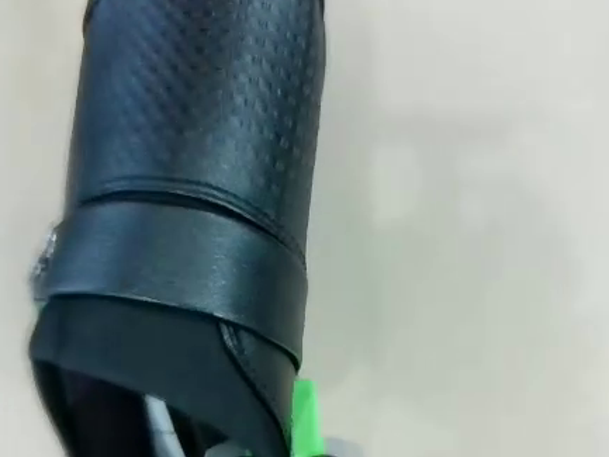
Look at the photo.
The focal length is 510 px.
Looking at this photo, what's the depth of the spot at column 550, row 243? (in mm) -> Depth: 297 mm.
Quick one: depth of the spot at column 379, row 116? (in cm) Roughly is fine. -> It's 30 cm away.
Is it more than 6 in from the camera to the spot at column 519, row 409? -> yes
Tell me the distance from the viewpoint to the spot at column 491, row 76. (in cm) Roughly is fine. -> Somewhere near 29 cm.
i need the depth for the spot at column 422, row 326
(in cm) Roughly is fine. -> 31 cm or so.
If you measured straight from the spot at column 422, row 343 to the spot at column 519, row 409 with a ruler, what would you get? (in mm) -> Best guess: 87 mm.
